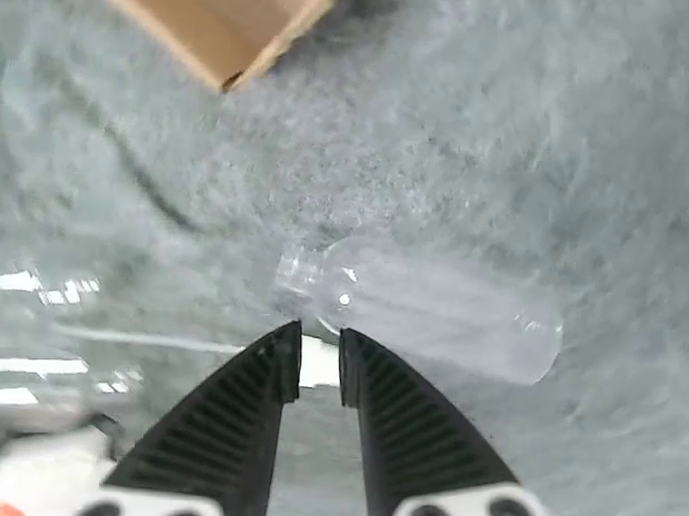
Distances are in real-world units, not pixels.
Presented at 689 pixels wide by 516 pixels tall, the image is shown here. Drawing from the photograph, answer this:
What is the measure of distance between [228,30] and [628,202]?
16.9cm

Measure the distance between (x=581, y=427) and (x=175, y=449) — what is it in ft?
0.750

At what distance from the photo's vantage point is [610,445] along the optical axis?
0.844 ft

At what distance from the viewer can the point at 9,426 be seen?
26.0cm

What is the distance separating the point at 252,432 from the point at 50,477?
21.2cm

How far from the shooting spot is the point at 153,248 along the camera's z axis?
21.9 centimetres

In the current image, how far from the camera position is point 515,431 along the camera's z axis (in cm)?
25.5

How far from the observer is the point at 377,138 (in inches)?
7.82

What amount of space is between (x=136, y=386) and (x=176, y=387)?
0.019 metres

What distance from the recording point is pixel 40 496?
249mm

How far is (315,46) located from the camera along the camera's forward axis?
0.611ft

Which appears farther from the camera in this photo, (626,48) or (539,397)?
(539,397)

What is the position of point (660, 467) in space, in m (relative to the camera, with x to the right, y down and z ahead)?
(0.169, 0.112, 0.262)

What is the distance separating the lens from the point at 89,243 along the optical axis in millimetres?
219

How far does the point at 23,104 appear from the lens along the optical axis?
0.197m

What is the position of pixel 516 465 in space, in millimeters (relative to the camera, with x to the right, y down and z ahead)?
(91, 111, 265)

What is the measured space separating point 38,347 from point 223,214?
0.114 metres

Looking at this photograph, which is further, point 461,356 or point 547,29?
point 461,356

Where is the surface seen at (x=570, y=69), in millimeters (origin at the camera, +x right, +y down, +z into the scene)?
(84, -71, 186)

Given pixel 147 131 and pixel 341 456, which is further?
pixel 341 456

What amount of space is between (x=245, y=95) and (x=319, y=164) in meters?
0.038
